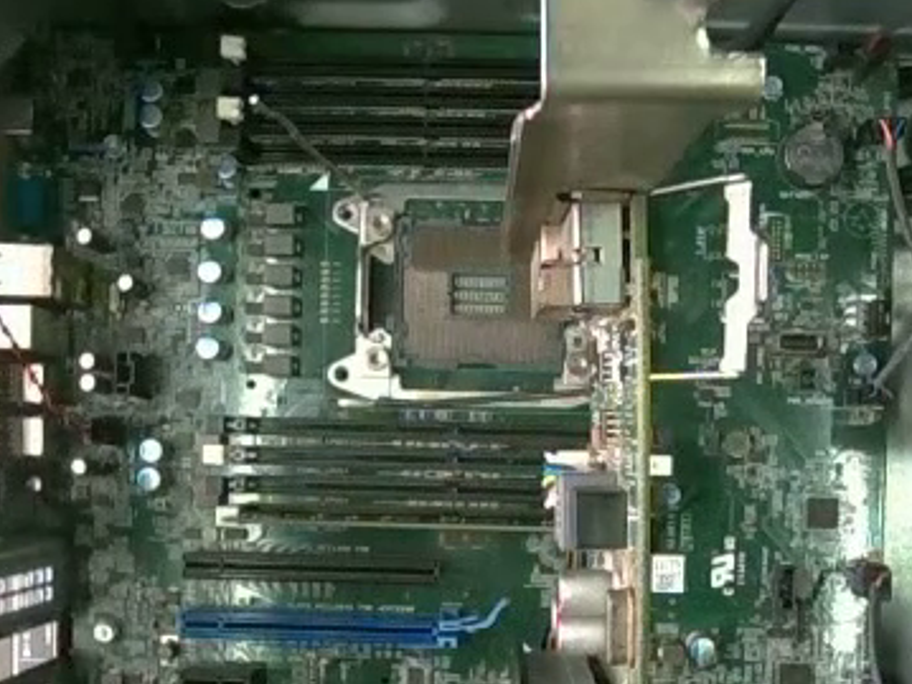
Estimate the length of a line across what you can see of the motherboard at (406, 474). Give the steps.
Physical size ~ 28.4 cm
Endpoints: (70, 479), (880, 469)
Size in the image = sqrt((880 - 70)**2 + (479 - 469)**2) = 810 px
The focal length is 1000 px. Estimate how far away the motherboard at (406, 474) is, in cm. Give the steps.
Depth = focal length * physical size / size in the image = 1000 * 28.4 / 810 = 35.1 cm
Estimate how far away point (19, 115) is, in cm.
32.4
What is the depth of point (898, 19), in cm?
33.0
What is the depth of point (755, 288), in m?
0.29
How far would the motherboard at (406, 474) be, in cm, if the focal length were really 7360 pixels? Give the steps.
Depth = focal length * physical size / size in the image = 7360 * 28.4 / 810 = 258.1 cm
